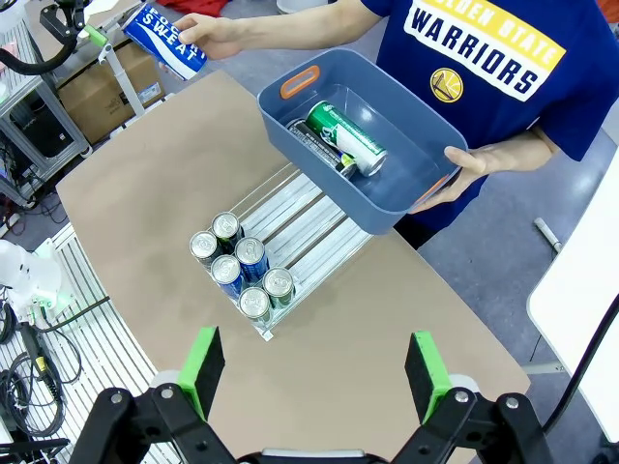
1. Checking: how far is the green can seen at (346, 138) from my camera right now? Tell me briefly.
Somewhere near 49.2 cm.
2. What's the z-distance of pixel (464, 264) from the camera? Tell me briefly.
Somewhere near 172.0 cm.
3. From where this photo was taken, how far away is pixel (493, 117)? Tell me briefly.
Approximately 50.5 cm.
